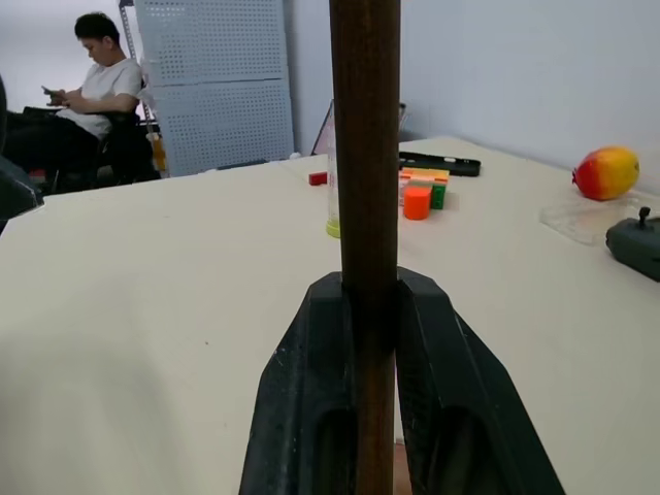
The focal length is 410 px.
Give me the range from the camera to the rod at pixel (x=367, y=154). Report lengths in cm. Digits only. 7.7
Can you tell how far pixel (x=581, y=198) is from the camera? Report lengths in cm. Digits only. 52.3
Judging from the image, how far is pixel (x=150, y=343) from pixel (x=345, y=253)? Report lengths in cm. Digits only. 27.3
